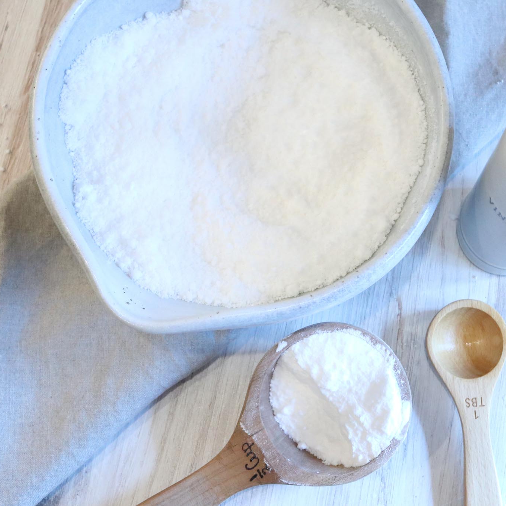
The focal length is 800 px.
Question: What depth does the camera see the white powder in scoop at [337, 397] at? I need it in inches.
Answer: 18.0 in

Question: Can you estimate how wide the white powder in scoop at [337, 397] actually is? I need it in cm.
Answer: 7.3 cm

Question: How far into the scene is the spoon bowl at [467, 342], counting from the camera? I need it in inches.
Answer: 19.6 in

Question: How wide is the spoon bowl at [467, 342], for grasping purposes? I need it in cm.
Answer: 4.3 cm

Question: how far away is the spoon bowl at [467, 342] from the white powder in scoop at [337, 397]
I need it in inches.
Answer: 3.8 in

